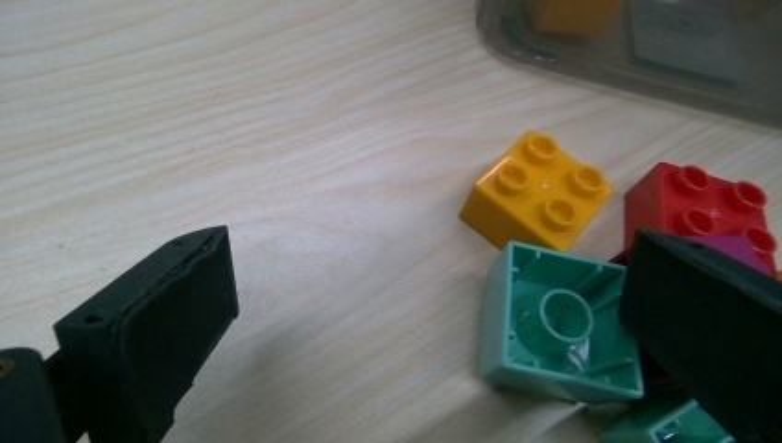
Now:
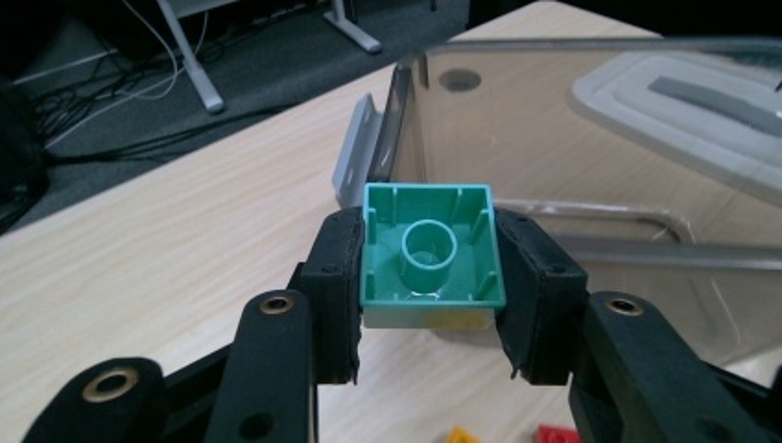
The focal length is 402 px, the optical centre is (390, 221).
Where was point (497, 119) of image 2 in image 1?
out of view
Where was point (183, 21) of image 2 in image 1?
out of view
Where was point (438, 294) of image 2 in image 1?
moved
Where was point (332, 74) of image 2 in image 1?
out of view
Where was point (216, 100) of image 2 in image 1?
out of view
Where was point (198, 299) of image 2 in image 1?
out of view
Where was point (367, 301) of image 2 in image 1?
on the gripper
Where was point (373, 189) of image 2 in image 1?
moved
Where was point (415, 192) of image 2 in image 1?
moved
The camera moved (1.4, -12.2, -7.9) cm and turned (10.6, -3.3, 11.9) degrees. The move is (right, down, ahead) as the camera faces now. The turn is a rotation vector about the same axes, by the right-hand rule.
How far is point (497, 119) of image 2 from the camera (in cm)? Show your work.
In image 1: out of view, so can't triangulate
Estimated depth ≈ 27.8 cm
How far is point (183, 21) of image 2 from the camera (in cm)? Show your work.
In image 1: out of view, so can't triangulate
Estimated depth ≈ 178.4 cm
